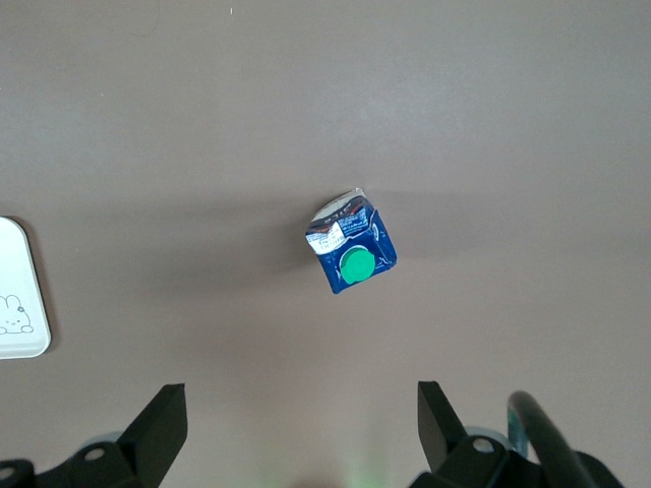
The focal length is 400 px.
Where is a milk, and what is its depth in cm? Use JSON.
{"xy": [350, 254], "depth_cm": 36.3}
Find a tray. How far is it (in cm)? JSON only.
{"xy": [20, 296], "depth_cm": 58.0}
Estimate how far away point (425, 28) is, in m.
0.499
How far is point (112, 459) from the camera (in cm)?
10.2
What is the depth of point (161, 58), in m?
0.509
